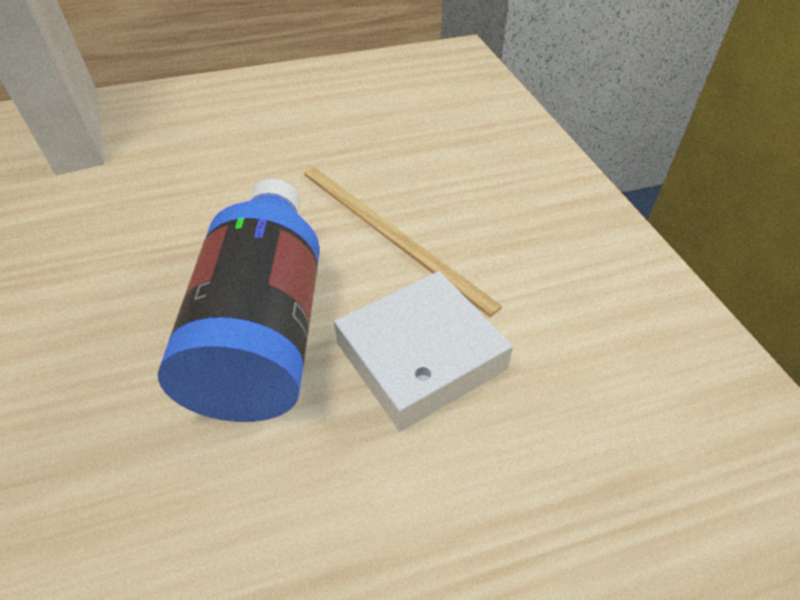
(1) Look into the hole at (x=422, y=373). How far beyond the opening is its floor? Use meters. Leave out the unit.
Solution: 0.007
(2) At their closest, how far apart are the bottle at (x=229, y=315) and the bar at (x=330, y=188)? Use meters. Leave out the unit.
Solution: 0.044
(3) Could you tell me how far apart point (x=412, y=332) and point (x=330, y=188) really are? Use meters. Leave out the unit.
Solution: 0.156
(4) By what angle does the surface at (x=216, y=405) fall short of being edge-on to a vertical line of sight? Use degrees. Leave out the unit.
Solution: 0
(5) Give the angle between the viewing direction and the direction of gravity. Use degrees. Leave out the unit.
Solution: 42
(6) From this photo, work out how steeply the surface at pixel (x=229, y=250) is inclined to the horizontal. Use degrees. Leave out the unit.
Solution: 9
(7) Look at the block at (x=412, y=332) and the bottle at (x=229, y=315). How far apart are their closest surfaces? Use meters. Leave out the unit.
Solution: 0.012
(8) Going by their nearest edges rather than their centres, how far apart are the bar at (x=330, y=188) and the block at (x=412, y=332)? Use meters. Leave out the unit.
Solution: 0.009
